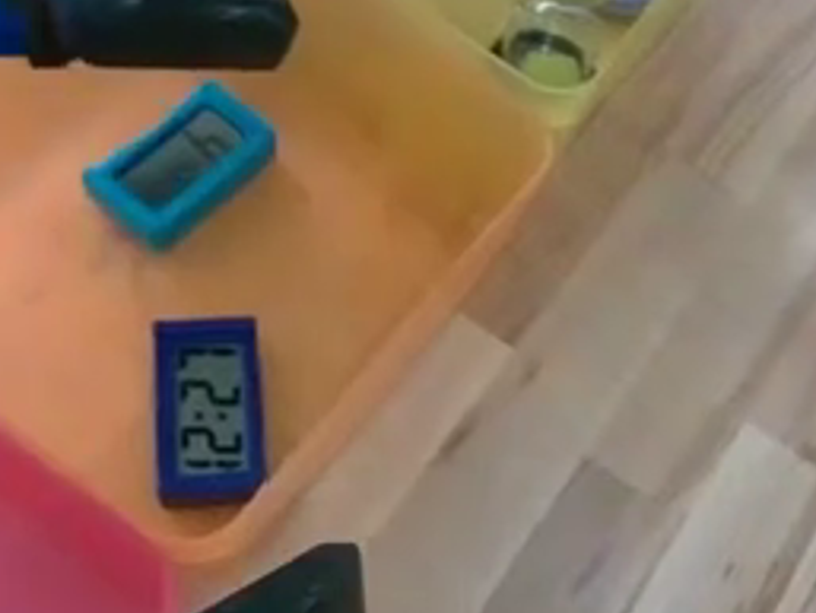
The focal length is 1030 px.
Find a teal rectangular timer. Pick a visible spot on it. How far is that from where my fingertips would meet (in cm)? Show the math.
Where the fingertips would meet: pixel (648, 612), depth ≈ 11.0 cm
Teal rectangular timer: pixel (176, 173), depth ≈ 36.9 cm
Forward = object depth − fingertip depth = 36.9 − 11.0 = 25.9 cm
Right of the fingertips ≈ -14.6 cm
Down from the fingertips ≈ -11.2 cm
Distance = √(forward² + right² + down²) = √(25.9² + (-14.6)² + (-11.2)²) = 31.8 cm
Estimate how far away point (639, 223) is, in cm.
42.0
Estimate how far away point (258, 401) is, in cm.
34.6
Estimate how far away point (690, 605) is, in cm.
36.4
